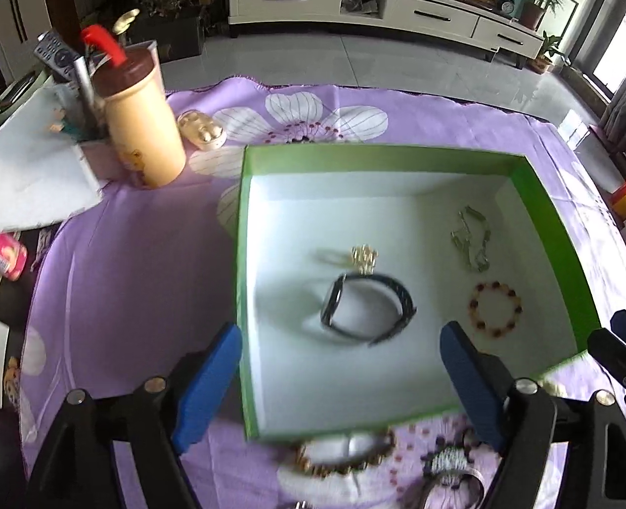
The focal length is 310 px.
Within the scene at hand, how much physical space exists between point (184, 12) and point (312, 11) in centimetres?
69.5

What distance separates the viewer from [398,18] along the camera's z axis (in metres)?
1.271

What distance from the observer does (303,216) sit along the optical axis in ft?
0.918

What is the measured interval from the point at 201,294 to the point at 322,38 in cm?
167.8

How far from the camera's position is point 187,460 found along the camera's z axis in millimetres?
177

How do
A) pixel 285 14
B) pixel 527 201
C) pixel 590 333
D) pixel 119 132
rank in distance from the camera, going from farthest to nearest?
pixel 285 14, pixel 527 201, pixel 119 132, pixel 590 333

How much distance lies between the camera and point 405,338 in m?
0.231

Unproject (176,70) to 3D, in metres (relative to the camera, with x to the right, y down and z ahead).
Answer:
(-0.704, -0.898, 1.199)

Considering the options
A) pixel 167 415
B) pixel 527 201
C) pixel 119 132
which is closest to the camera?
pixel 167 415

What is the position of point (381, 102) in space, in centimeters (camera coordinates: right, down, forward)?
(9.3, -21.3, 38.1)

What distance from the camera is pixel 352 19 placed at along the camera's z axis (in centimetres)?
129.3

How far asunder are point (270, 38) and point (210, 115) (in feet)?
4.674

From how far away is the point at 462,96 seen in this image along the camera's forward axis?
1.220m

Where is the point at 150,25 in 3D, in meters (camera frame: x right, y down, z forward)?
(-0.870, -1.145, 1.054)

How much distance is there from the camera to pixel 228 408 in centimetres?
20.1

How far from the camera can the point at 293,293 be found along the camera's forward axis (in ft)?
0.807

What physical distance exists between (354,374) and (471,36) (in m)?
2.037

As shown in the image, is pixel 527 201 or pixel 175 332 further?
pixel 527 201

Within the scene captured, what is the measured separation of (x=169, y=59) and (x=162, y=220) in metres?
1.495

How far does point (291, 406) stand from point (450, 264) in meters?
0.187

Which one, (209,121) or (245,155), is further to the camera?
(209,121)

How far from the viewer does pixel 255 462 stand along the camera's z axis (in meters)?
0.182
